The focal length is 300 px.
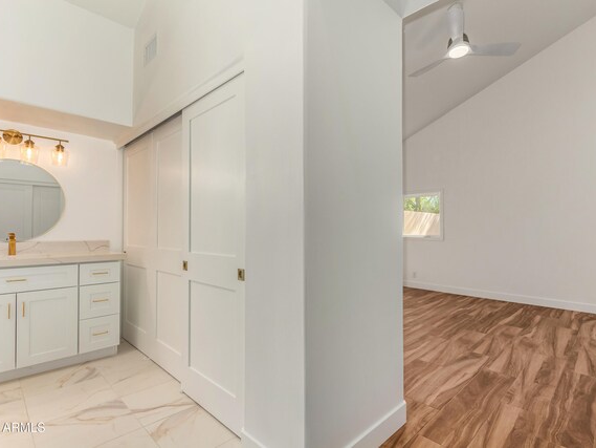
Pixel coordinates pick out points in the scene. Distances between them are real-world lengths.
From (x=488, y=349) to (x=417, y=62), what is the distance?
10.5 feet

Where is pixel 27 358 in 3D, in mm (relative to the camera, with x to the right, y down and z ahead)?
(-2121, 1055, 2424)

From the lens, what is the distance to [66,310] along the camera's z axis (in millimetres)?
2623

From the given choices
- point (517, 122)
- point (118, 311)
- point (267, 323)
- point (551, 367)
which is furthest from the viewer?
point (517, 122)

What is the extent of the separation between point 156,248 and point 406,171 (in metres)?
4.70

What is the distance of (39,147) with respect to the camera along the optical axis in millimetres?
2980

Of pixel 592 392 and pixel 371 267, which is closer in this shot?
pixel 371 267

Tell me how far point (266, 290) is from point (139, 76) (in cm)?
257

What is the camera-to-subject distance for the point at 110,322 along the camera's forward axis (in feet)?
9.32

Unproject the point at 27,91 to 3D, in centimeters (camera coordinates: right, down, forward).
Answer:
(-215, -105, 246)

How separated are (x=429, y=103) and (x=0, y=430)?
18.6 feet

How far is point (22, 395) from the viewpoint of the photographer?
2197 mm

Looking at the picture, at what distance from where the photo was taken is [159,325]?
105 inches

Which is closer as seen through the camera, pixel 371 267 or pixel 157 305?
pixel 371 267

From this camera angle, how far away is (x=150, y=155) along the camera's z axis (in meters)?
2.88

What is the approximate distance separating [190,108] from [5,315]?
2.09 m

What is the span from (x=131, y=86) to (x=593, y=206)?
5732 mm

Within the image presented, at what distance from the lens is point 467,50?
9.38ft

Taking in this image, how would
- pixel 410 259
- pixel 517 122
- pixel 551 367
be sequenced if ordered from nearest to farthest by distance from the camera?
pixel 551 367 < pixel 517 122 < pixel 410 259

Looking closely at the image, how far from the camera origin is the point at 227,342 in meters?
1.83

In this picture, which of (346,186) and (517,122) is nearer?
(346,186)

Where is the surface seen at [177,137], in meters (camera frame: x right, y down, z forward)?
(-0.98, -0.70, 2.49)

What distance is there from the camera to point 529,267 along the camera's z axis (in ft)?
14.4
